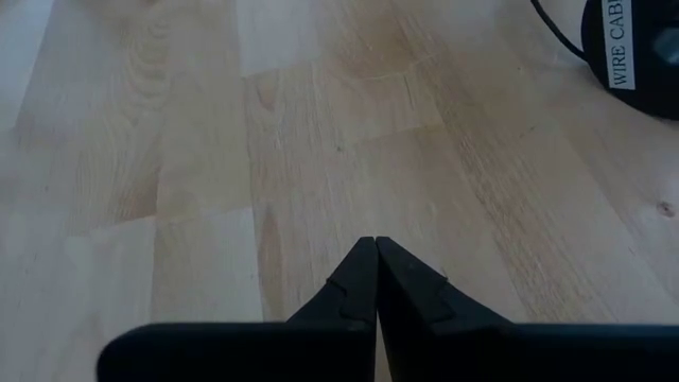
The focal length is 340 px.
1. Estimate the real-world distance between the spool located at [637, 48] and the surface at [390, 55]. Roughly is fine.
97 mm.
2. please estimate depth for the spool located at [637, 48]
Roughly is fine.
128 mm.
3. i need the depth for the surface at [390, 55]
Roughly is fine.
170 mm.
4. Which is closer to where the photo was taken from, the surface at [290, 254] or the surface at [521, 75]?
The surface at [290, 254].
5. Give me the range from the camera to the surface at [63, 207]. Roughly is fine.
158 mm.
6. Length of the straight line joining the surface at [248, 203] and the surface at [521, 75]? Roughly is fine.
132 mm.
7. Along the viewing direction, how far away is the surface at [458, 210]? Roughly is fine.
130 mm.
